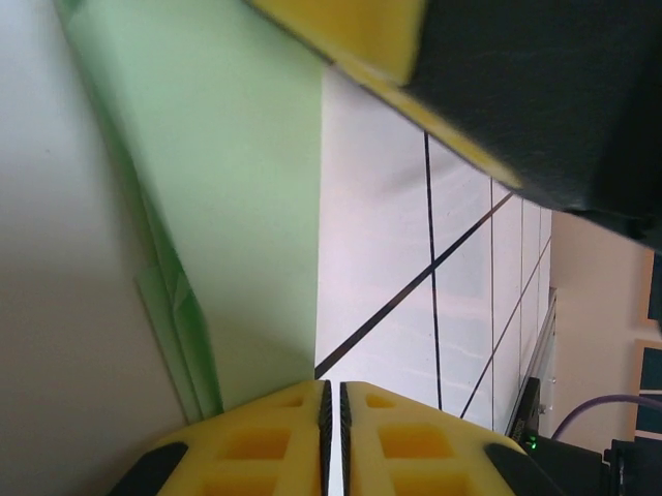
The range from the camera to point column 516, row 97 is 54 millimeters.
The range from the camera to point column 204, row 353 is 79 millimeters.
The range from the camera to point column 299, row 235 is 99 millimeters.
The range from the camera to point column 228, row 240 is 80 millimeters.
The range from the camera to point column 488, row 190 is 243 millimeters.
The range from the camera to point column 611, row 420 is 618 millimeters.
